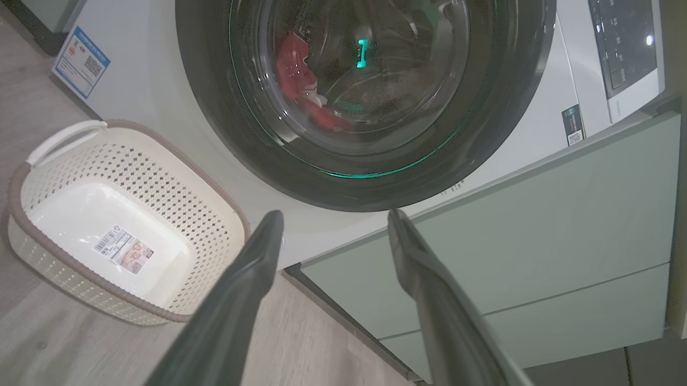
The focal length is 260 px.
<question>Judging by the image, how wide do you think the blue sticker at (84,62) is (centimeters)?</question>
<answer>About 7.9 cm, judging by the image.</answer>
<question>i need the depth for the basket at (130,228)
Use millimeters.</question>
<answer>484 mm, roughly.</answer>
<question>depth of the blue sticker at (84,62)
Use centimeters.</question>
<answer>Around 43.3 cm.</answer>
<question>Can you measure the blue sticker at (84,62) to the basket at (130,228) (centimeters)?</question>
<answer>Best guess: 30.2 cm.</answer>
